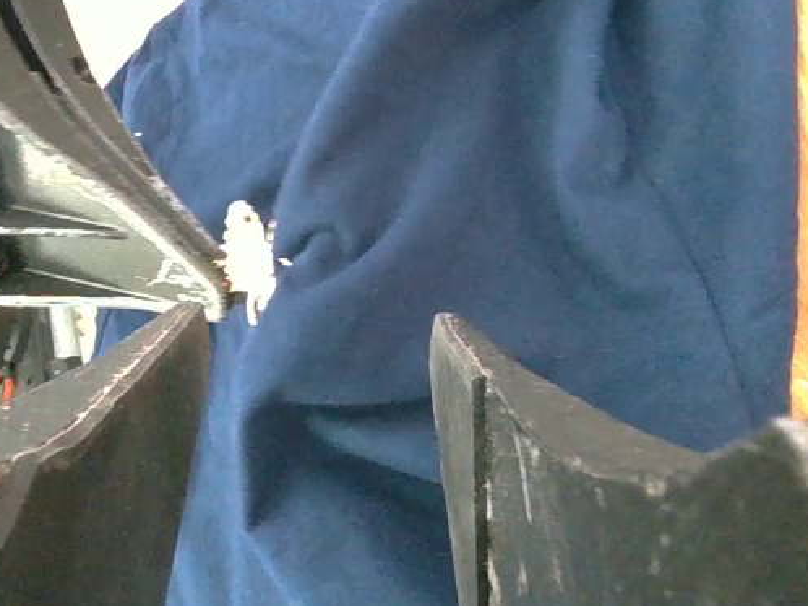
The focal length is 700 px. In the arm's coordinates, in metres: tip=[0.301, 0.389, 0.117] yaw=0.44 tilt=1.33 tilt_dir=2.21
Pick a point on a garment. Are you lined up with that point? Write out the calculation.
Garment: at (502, 134)
Where the gripper would land, going straight down: (528, 381)
Gap right in the picture ≈ 0.008 m (measured parallel to the ground, though from here the point appears left of the landing spot)
Gap up in the picture ≈ 0.079 m
Picture right, in the arm's axes = (cos(yaw), sin(yaw)) = (cos(0.44), sin(0.44)) = (0.905, 0.426)
Picture up, in the arm's axes = (-sin(yaw), cos(yaw)) = (-0.426, 0.905)
Move = gap right × picture right + gap up × picture up = 0.008 × (0.905, 0.426) + 0.079 × (-0.426, 0.905) = (-0.026, 0.075) m
New position = tip + move = (0.301, 0.389) + (-0.026, 0.075) = (0.275, 0.464) m
Length of the move = √((-0.026)² + 0.075²) = 0.079 m
Lined up (within 0.02 m)? 0.079 ≥ 0.02, so no
